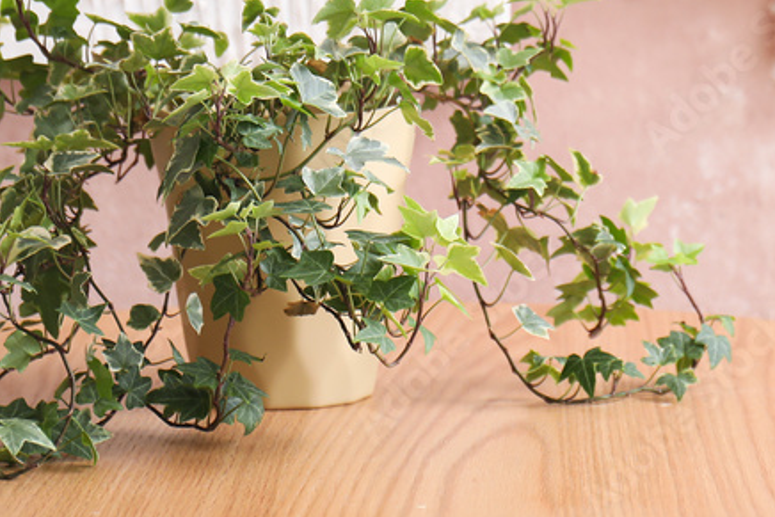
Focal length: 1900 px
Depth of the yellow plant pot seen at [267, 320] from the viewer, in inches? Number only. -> 33.3
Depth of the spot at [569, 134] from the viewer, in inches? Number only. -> 49.8
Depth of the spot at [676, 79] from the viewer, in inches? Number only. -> 49.7
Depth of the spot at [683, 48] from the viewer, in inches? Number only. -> 49.6
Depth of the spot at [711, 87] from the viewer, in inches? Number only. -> 49.7
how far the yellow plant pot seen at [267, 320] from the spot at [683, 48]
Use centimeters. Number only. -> 48.5
